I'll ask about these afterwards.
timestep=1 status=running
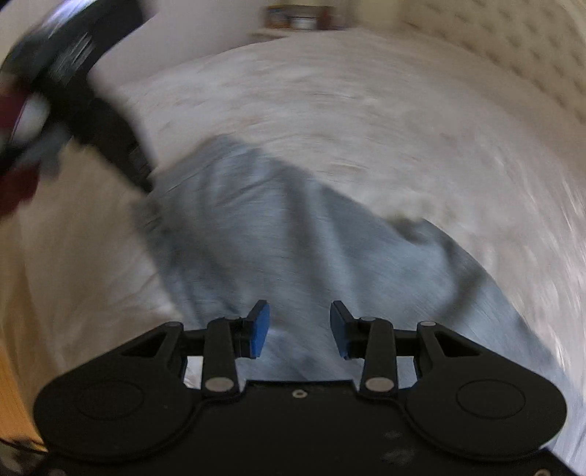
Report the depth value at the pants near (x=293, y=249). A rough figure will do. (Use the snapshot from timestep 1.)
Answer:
10 inches
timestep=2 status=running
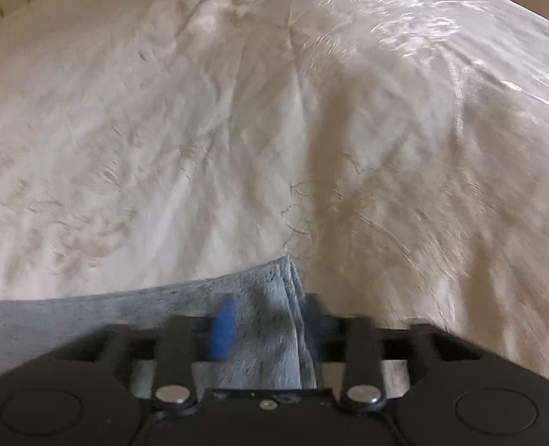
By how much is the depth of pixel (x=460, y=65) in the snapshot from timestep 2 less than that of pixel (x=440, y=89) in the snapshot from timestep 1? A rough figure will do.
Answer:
16 inches
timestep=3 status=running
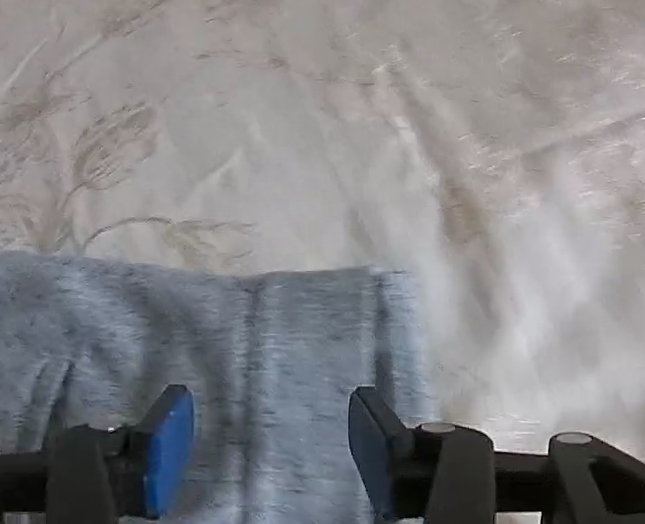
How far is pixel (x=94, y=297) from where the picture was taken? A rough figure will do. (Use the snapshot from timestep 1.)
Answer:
8 inches
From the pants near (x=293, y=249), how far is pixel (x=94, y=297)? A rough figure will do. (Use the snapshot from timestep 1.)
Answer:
8 inches
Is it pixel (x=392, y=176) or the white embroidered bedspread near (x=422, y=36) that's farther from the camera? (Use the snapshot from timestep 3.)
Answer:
The white embroidered bedspread near (x=422, y=36)
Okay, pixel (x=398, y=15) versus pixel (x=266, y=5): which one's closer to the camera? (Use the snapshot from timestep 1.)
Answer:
Pixel (x=398, y=15)
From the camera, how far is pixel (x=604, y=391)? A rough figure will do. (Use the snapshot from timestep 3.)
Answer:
8 inches
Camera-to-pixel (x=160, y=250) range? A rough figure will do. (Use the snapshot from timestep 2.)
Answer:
8 inches
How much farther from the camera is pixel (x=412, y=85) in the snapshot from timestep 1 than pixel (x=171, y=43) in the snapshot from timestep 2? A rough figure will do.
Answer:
9 inches
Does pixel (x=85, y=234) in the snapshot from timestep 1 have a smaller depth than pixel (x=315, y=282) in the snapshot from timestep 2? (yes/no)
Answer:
No
